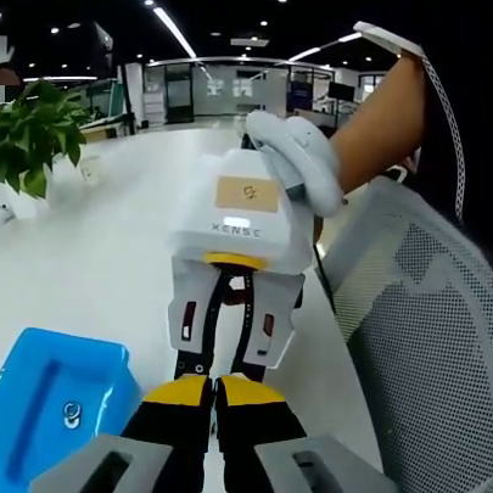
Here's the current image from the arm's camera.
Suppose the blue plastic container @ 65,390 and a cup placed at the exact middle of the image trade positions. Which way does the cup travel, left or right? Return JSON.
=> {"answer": "left"}
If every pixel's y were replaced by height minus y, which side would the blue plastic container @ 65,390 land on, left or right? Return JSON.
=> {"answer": "left"}
